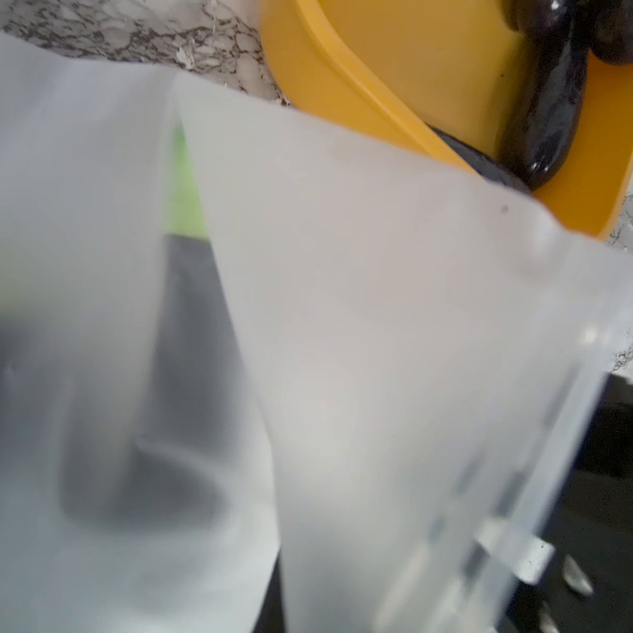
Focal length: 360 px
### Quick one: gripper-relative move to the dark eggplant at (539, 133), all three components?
15.8 cm to the right / 8.7 cm up / 20.3 cm forward

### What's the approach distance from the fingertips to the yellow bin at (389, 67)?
20.5 cm

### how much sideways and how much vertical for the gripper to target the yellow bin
5.4 cm to the right / 12.2 cm up

